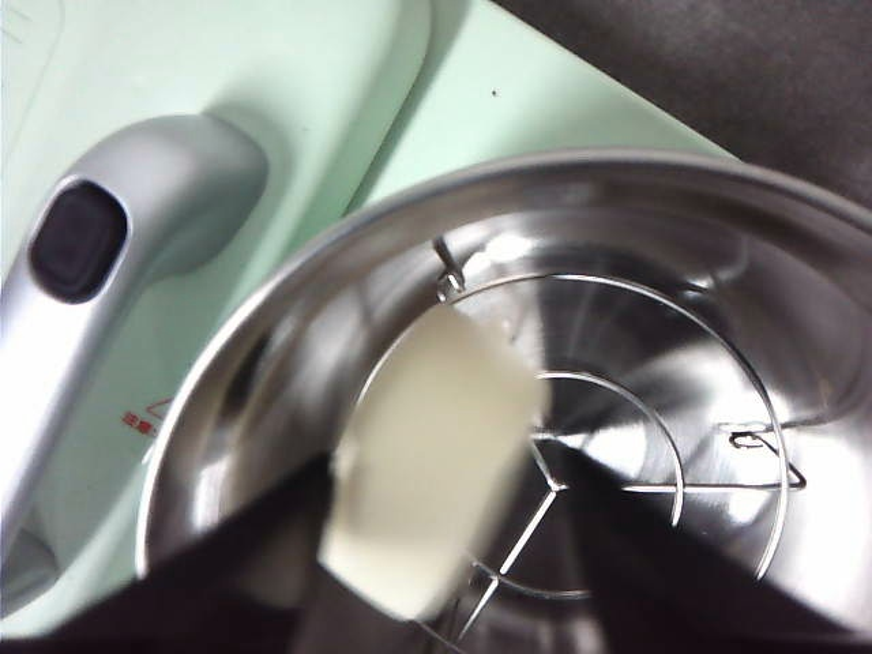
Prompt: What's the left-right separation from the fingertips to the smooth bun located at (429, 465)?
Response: Left by 4mm.

